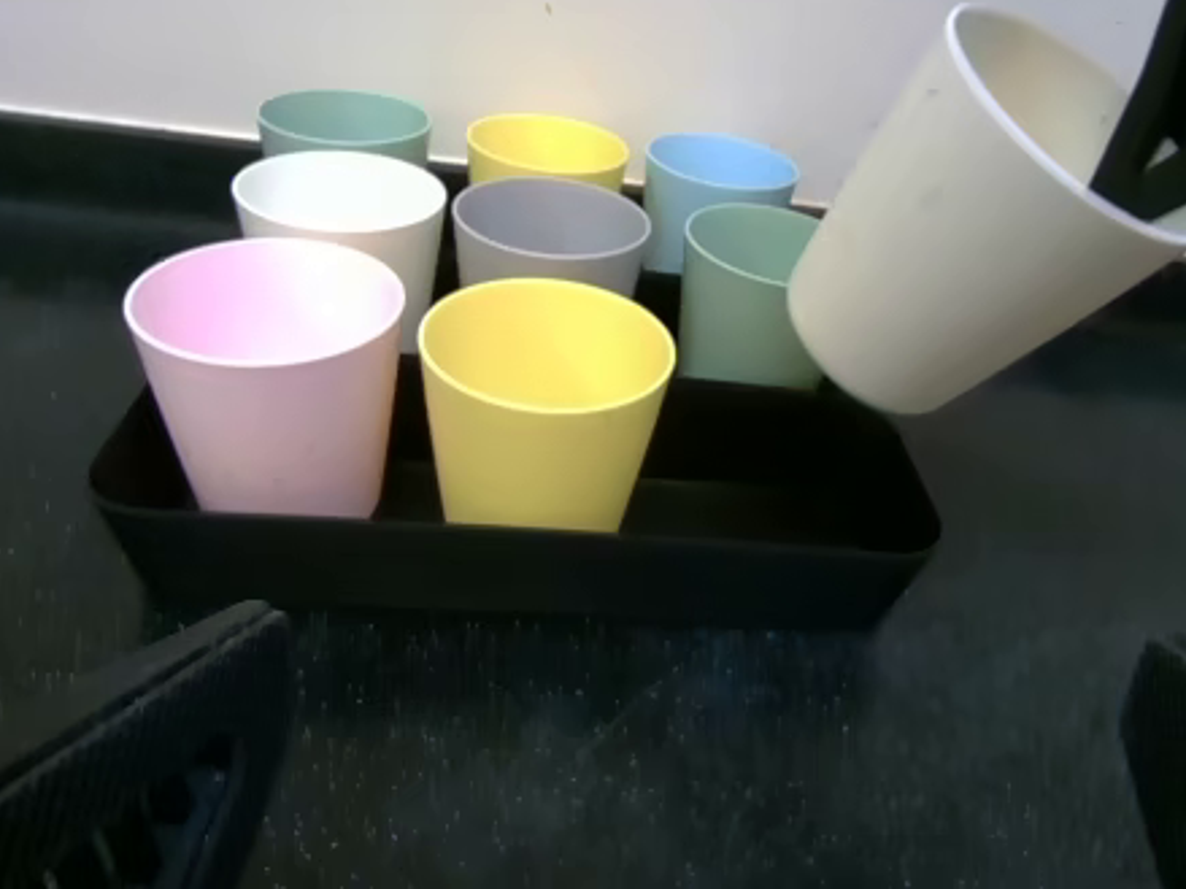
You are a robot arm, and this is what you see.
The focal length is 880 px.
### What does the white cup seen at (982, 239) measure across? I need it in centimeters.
6.6cm

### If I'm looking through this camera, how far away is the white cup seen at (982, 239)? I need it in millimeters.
191mm

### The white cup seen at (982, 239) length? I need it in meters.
0.103m

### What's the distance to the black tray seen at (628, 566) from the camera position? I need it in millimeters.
270mm

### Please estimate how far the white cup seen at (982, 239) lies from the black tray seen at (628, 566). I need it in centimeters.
14.2cm

